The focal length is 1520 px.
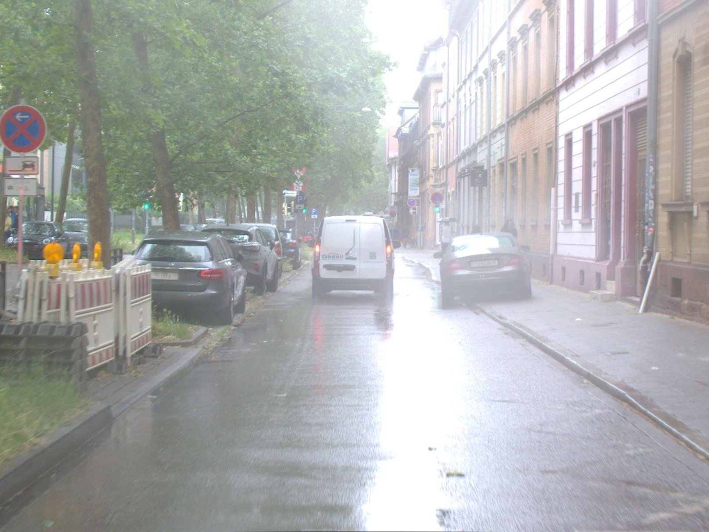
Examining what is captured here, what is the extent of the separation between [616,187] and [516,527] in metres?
22.8

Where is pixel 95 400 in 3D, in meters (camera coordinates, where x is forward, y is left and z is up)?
(11.99, 2.05, -1.06)

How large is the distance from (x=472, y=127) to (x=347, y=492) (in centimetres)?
6364

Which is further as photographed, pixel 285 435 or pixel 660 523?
pixel 285 435

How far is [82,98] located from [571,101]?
17.2 metres

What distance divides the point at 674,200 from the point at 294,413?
1250 cm

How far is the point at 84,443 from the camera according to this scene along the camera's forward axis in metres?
10.7

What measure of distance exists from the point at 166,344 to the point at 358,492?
10162mm

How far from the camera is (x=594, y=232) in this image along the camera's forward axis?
32700 millimetres

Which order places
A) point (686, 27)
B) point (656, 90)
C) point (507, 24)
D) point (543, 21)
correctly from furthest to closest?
point (507, 24) → point (543, 21) → point (656, 90) → point (686, 27)

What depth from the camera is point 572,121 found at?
1433 inches

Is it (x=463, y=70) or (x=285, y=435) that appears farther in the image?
(x=463, y=70)

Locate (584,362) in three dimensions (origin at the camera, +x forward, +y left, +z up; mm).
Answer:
(16521, -2505, -1046)

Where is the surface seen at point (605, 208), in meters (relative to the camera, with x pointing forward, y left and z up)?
(30.94, -5.12, 1.17)

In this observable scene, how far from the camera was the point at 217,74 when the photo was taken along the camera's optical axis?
108 ft

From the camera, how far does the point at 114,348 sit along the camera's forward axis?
16.0 meters

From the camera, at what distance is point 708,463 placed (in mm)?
9983

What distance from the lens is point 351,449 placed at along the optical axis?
10644mm

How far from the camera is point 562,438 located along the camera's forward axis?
11.1m

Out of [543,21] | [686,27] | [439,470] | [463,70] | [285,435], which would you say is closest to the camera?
[439,470]

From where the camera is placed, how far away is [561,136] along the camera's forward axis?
127ft

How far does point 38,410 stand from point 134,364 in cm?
542

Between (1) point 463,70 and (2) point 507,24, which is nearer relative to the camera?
(2) point 507,24
